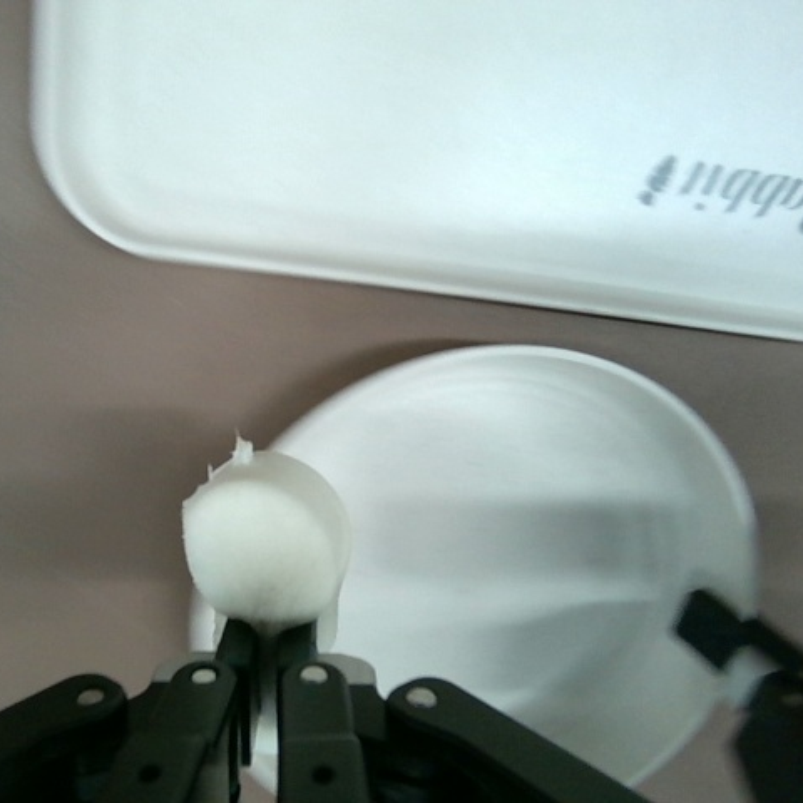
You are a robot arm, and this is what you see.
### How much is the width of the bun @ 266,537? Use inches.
1.4 in

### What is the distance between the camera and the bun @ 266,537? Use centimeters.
13.4 cm

